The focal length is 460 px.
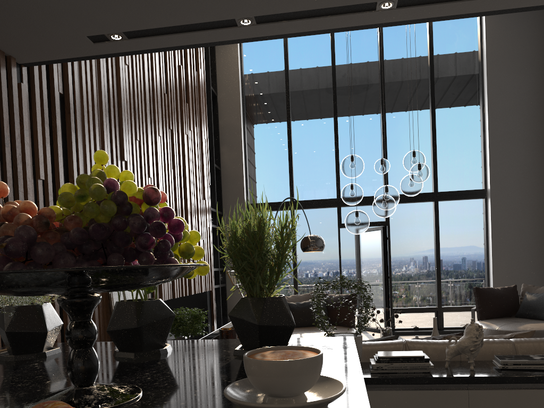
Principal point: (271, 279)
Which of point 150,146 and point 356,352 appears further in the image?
point 150,146

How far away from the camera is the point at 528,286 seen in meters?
7.03

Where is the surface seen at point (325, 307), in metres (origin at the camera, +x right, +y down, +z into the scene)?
(0.81, 0.41, 6.95)

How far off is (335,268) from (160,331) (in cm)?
777

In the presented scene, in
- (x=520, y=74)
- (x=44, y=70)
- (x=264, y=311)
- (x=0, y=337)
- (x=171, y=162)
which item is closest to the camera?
(x=264, y=311)

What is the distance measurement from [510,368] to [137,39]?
278cm

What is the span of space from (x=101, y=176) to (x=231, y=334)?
219 centimetres

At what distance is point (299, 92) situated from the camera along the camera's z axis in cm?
862

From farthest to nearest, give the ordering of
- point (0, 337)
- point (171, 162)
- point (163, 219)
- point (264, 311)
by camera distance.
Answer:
point (171, 162) → point (0, 337) → point (264, 311) → point (163, 219)

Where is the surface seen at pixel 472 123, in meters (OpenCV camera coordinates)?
(3.54, -2.77, 8.24)

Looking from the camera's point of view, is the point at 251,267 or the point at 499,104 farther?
the point at 499,104

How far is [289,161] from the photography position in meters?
8.59

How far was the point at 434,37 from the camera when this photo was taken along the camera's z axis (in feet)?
27.1

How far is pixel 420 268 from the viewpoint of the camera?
27.7ft

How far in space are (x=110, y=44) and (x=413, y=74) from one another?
7.04 meters

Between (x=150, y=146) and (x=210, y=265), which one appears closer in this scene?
(x=150, y=146)

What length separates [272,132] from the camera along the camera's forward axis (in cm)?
872

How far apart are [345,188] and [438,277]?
4.03m

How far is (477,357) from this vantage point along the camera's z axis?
2855 mm

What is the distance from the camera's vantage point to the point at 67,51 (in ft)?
8.97

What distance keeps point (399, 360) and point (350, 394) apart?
2091 millimetres

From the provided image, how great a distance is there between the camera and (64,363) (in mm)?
951

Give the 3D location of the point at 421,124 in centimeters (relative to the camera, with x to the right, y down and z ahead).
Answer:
(269, -279, 835)
